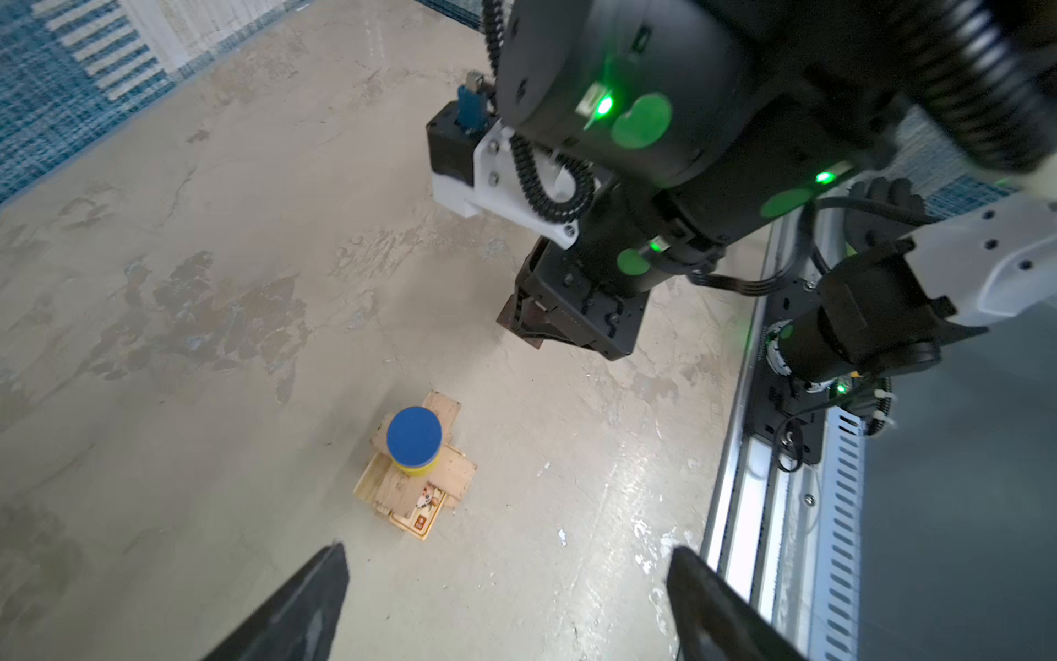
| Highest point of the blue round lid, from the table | 11.7 centimetres |
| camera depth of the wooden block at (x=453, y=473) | 25.6 centimetres |
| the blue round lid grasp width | 3.0 centimetres |
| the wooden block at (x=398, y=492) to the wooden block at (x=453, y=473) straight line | 3.9 centimetres |
